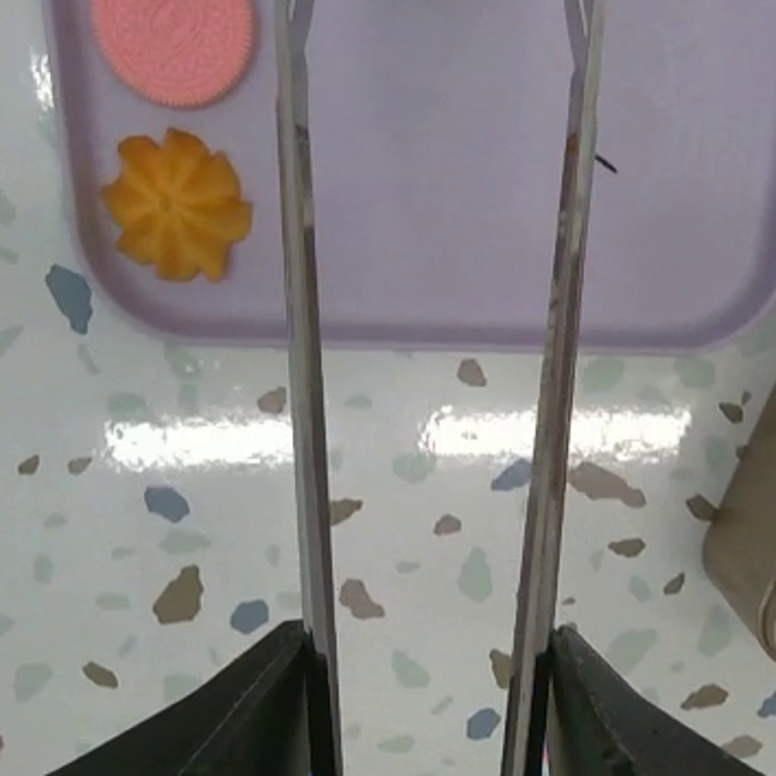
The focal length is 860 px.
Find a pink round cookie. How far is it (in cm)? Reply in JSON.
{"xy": [178, 27], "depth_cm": 23.6}
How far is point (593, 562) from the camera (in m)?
0.32
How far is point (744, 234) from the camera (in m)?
0.27
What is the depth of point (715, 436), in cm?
30.1
